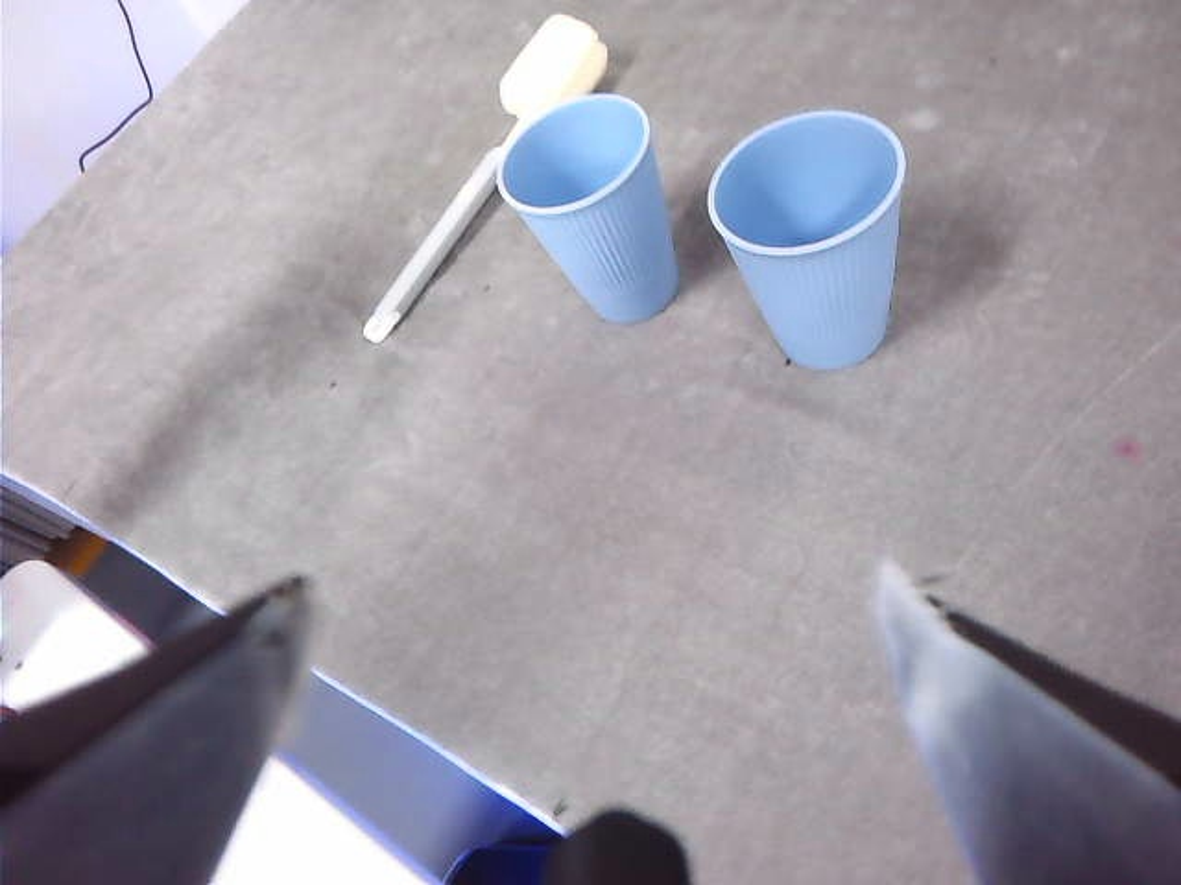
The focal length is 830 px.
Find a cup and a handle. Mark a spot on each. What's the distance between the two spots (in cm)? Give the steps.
Cup: at (805, 194), depth ≈ 40.6 cm
Handle: at (462, 211), depth ≈ 58.8 cm
Difference across the image ≈ 20.3 cm
Depth difference = 58.8 - 40.6 = 18.2 cm
Total distance = √(difference across the image² + depth difference²) = √(20.3² + 18.2²) = 27.3 cm
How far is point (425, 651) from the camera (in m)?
0.433
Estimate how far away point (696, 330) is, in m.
0.475
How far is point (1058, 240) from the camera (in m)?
0.421
